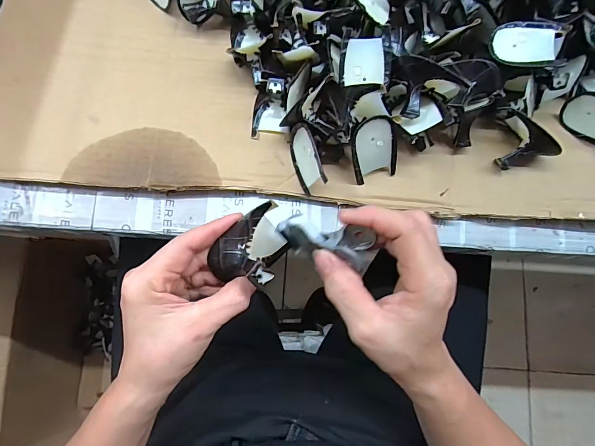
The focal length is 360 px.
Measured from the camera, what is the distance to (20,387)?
2.793ft

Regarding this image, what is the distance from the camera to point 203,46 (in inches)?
16.50

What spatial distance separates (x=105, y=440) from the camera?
250 mm

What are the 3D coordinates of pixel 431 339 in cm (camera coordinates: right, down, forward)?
(8.7, 7.5, 23.6)

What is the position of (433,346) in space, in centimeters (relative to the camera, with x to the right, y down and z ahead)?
(8.9, 8.1, 23.9)

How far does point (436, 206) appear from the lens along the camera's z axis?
38.2 centimetres

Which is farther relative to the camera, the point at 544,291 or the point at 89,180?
the point at 544,291

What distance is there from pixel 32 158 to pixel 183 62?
188 mm

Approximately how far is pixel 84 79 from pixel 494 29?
0.429 m

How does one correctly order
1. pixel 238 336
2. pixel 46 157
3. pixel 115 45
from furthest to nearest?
pixel 238 336, pixel 115 45, pixel 46 157

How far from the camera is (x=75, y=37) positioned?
1.342ft

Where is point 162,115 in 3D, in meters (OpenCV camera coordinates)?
(-0.146, -0.116, 0.394)

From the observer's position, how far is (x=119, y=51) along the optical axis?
1.350 feet

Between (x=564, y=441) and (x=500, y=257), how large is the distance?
62.0cm

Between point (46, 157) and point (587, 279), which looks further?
point (587, 279)

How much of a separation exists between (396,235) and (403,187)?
16.7 cm

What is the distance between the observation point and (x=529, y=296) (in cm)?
122.3

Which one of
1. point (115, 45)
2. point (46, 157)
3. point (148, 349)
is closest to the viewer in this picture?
point (148, 349)

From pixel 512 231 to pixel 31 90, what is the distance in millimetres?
536

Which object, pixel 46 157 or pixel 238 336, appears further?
pixel 238 336

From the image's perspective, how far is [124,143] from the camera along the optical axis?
1.244ft

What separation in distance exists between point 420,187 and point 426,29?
0.155 metres

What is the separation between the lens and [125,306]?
0.250 metres
